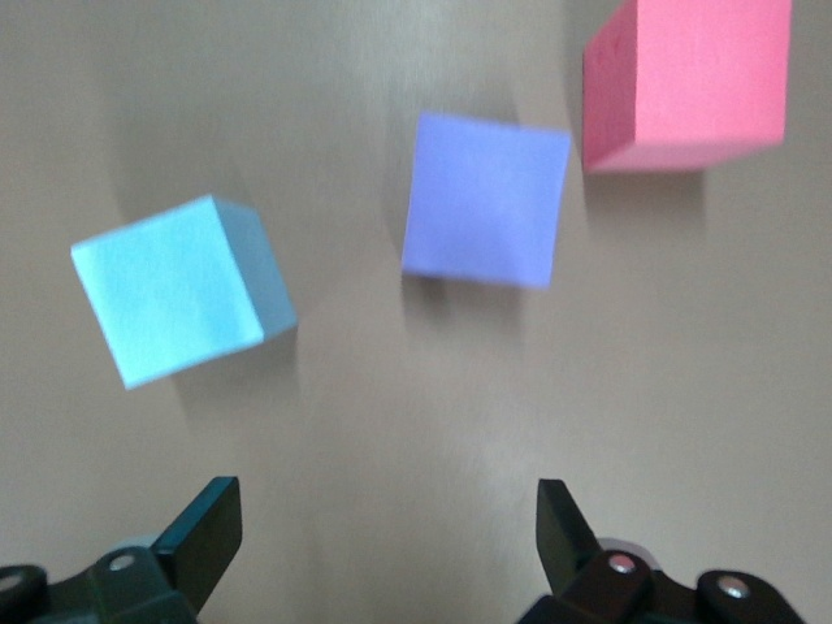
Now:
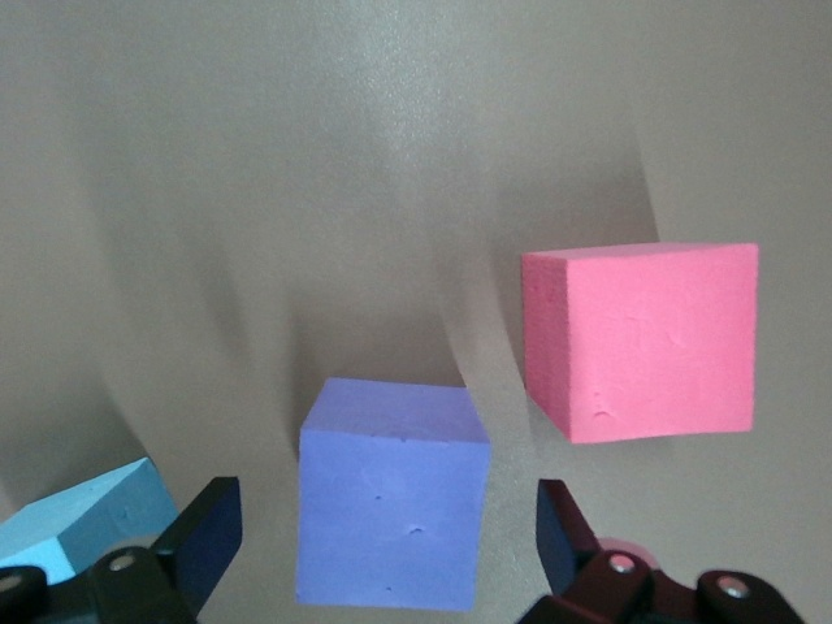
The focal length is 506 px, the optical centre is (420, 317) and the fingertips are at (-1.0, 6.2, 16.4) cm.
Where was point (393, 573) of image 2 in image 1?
[486, 242]
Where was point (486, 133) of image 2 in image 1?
out of view
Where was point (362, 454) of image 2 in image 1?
[466, 136]
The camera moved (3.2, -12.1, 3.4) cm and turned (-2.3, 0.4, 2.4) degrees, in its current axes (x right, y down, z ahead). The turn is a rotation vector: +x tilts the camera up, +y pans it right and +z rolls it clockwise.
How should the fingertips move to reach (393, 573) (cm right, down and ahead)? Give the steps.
Same point in image 1: (486, 242)
Lens distortion: small
Corrected for the turn = (486, 242) rotated by (2.3, -0.4, -2.4) degrees = (479, 219)
Parallax in y = 219 - 573 = -354 px
Pixels from centre = 219 - 317 = -98 px
Depth = (focal length * move down - pixels from centre * move ahead) / parallax = (506 * (-12.1) - (-98) * 3.4) / (-354) = (-6122.6 - (-333.2)) / (-354) = -5789.4 / (-354) = 16.4 cm
Right of the camera = (x - centre x) * depth / focal length = (393 - 420) * 16.4 / 506 = -0.9 cm
Down from the camera = (y - centre y) * depth / focal length = (573 - 317) * 16.4 / 506 = 8.3 cm
Offset = (right, down, depth) - fingertips = (-0.9, 8.3, 16.4) - (-1.0, 6.2, 16.4) = (0.1, 2.1, 0.0) cm
Is that point where the fingertips would close? no
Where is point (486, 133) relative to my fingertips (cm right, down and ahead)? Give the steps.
Same point in image 1: out of view, so can't triangulate
Estimated depth ~ 20.2 cm
Right of the camera = (x - centre x) * depth / focal length = (486 - 420) * 20.2 / 506 = 2.6 cm
Down from the camera = (y - centre y) * depth / focal length = (133 - 317) * 20.2 / 506 = -7.3 cm
Offset = (right, down, depth) - fingertips = (2.6, -7.3, 20.2) - (-1.0, 6.2, 16.4) = (3.6, -13.5, 3.8) cm
Is that point where the fingertips would close? no
